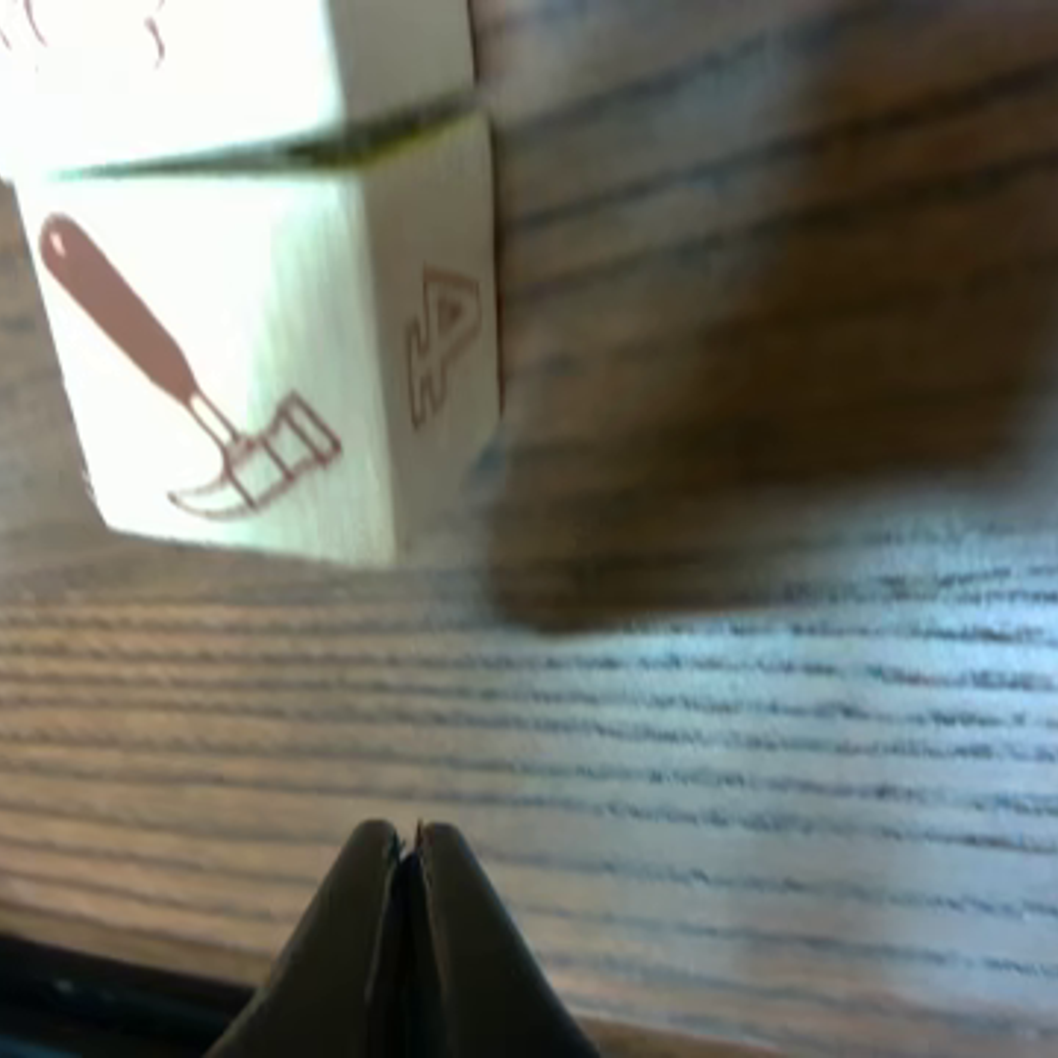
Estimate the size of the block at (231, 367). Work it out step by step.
Real size ≈ 3.9 cm
Endpoints: (69, 391), (494, 330)
Apparent size = √((494 − 69)² + (391 − 330)²) = 429 px
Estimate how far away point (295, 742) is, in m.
0.138
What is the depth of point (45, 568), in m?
0.140
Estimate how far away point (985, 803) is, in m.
0.101
